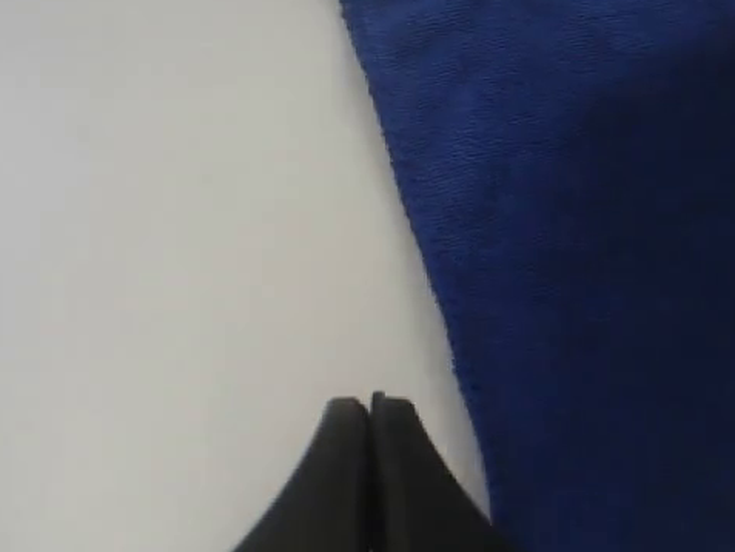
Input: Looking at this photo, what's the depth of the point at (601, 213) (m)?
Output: 0.202
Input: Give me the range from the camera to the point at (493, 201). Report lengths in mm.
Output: 203
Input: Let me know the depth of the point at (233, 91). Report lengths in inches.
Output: 8.6
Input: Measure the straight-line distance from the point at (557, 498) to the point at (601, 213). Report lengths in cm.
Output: 7.4
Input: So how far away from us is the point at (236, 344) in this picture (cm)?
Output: 19.6
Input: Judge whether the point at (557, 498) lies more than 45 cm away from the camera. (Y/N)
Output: N
